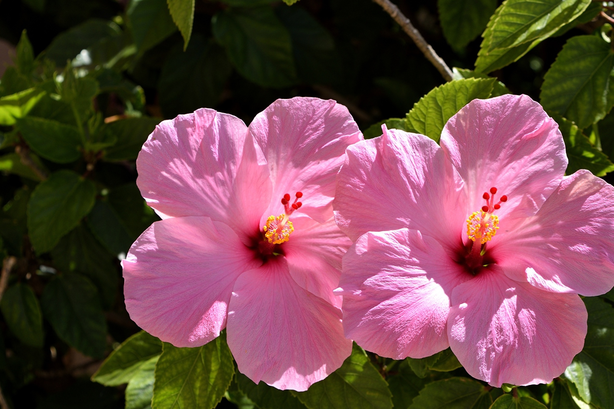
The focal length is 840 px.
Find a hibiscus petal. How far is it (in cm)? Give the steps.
Position in the image: (515, 329)
Opposite edges: (449, 318), (584, 341)
Apparent size = √((584 − 449)² + (341 − 318)²) = 137 px
Physical size ≈ 5.1 cm
Depth = focal length × physical size ÷ apparent size = 840 × 5.1 ÷ 137 = 31.3 cm
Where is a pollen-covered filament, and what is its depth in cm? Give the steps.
Position in the image: (282, 221)
Opposite edges: (270, 242), (297, 192)
Apparent size = √((297 − 270)² + (242 − 192)²) = 57 px
Physical size ≈ 2.3 cm
Depth = focal length × physical size ÷ apparent size = 840 × 2.3 ÷ 57 = 33.9 cm
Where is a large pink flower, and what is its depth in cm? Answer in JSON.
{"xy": [478, 243], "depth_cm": 33.8}
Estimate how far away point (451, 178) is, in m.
0.331
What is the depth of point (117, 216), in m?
0.519
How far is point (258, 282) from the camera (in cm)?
33.4
